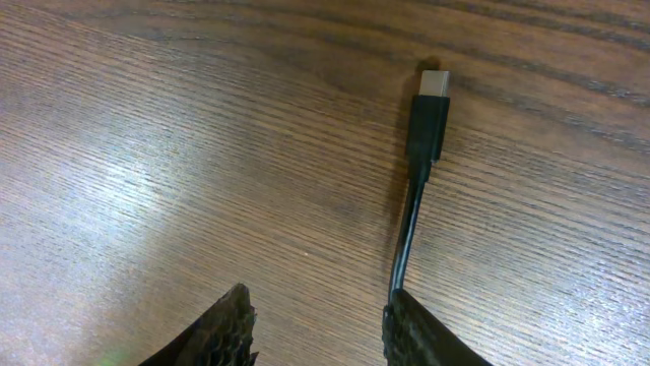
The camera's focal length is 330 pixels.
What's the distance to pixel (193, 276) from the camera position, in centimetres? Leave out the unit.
15.4
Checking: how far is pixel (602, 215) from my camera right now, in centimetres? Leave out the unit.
9.5
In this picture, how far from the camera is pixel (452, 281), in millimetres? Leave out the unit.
115
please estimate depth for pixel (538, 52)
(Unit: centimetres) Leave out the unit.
8.7
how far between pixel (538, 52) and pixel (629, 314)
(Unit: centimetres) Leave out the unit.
8.5
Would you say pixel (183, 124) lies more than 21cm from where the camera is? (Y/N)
N
